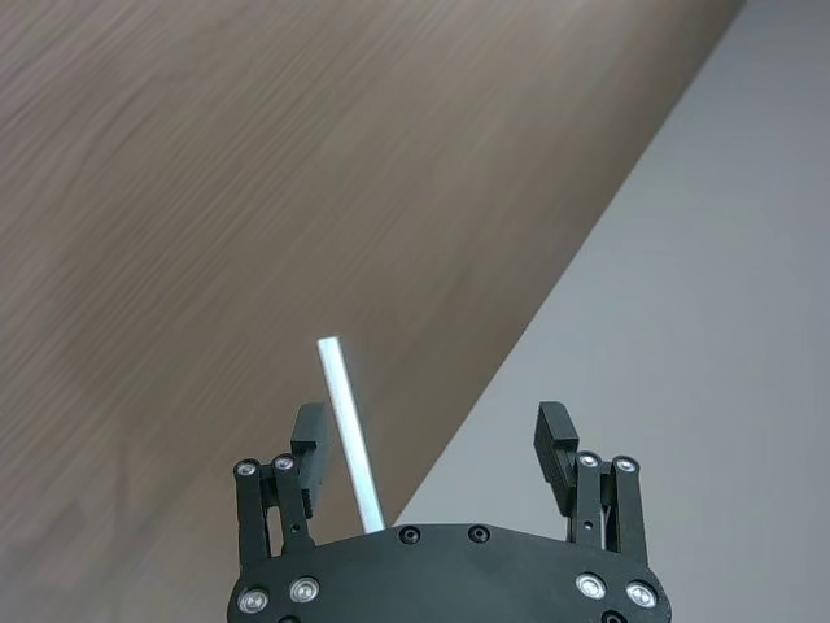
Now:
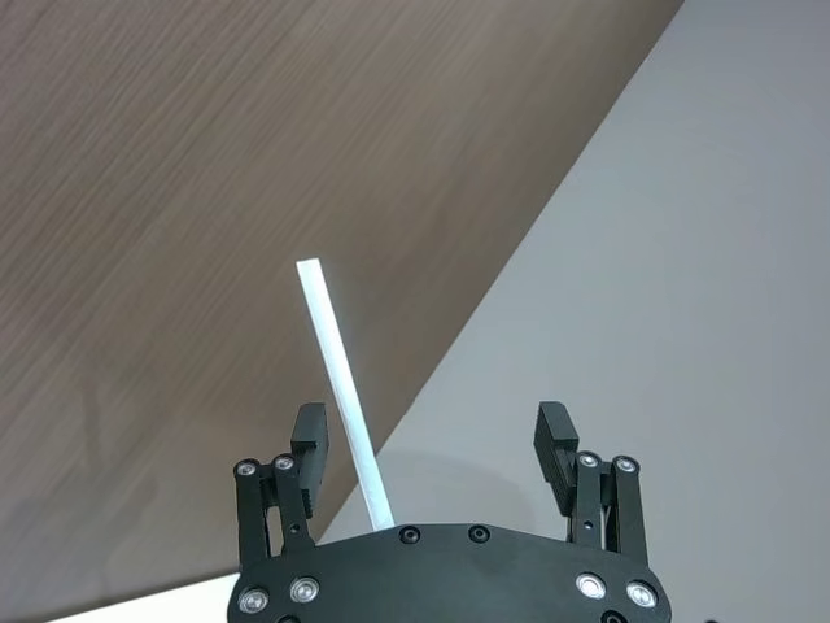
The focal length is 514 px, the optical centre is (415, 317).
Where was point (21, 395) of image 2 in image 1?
[66, 454]
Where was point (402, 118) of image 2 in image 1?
[414, 213]
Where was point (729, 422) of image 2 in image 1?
[744, 503]
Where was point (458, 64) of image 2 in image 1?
[464, 166]
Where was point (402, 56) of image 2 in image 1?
[414, 161]
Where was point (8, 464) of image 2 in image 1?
[45, 520]
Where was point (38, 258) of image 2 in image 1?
[96, 333]
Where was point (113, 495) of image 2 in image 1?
[133, 558]
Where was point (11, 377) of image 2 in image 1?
[59, 437]
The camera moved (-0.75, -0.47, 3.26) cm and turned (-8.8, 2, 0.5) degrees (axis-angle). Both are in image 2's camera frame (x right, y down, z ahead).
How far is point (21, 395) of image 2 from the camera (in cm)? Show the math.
Same point in image 1: (66, 454)
Lens distortion: small
Corrected for the turn = (66, 454) rotated by (8.8, -2, -0.5) degrees = (51, 377)
Shift in x = 51 - 21 = 30 px
Pixels from centre = 51 - 415 = -364 px
Depth = (focal length · move right - pixels from centre · move ahead) / shift = (514 · (-0.75) - (-364) · 3.26) / 30 = (-385.5 - (-1186.64)) / 30 = 801.14 / 30 = 26.7 cm
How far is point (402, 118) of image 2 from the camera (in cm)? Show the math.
Same point in image 1: (414, 213)
Lens distortion: small
Corrected for the turn = (414, 213) rotated by (8.8, -2, -0.5) degrees = (394, 127)
Shift in y = 127 - 118 = 9 px, too small to triangulate
Estimated depth ≈ 41.1 cm
